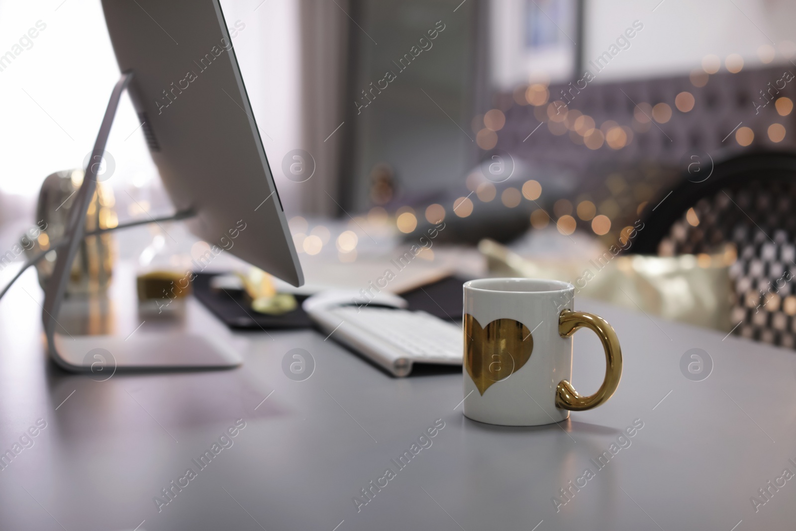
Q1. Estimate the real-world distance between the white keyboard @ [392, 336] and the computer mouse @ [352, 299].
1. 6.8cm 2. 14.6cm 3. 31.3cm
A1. 2

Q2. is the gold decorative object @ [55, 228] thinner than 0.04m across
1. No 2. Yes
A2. 1

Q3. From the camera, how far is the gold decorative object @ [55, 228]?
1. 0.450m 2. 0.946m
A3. 2

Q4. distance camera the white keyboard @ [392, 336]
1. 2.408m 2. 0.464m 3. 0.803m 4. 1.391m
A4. 3

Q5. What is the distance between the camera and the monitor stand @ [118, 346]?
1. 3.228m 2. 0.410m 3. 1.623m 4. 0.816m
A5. 4

